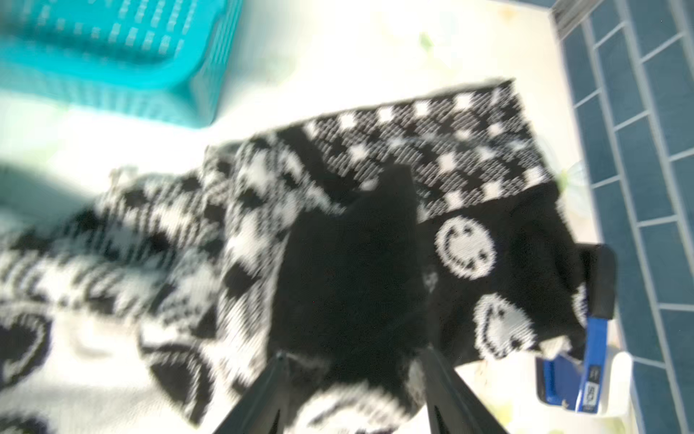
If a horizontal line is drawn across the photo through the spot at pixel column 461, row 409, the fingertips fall above it.
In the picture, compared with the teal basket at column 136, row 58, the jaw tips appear lower.
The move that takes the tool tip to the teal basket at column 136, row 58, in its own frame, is 21.9 centimeters left, 11.8 centimeters up and 22.8 centimeters forward.
